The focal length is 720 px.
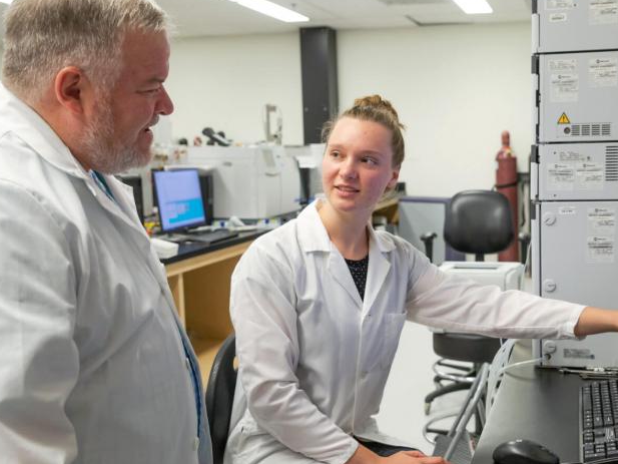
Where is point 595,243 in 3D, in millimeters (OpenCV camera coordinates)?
(706, 27, 1734)

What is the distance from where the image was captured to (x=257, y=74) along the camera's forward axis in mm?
8391

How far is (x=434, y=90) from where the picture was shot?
7811mm

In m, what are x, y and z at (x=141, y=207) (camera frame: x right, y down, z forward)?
(-0.95, -0.14, 4.17)

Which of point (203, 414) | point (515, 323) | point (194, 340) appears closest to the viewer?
point (203, 414)

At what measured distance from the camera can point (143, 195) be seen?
4169mm

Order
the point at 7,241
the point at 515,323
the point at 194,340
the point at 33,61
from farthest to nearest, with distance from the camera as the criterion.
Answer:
the point at 194,340 > the point at 515,323 > the point at 33,61 > the point at 7,241

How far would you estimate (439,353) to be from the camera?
3.06 meters

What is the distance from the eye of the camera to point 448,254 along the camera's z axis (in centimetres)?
622

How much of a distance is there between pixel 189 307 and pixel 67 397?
3.50 meters

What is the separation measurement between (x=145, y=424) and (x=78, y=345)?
16 cm

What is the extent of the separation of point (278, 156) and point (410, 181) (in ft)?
11.2

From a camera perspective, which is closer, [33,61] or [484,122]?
[33,61]

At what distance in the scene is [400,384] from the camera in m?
3.82

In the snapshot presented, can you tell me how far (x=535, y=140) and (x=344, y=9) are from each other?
5513 mm

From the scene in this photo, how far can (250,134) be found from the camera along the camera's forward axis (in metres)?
8.49

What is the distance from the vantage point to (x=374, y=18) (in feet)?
24.3

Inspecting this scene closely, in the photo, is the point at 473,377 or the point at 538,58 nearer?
the point at 538,58

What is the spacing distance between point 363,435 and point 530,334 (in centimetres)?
45

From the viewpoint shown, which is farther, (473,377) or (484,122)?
(484,122)

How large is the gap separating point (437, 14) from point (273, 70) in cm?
206

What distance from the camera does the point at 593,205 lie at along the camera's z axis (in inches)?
68.1

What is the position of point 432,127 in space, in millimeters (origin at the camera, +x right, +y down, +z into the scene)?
(1357, -1146, 7885)
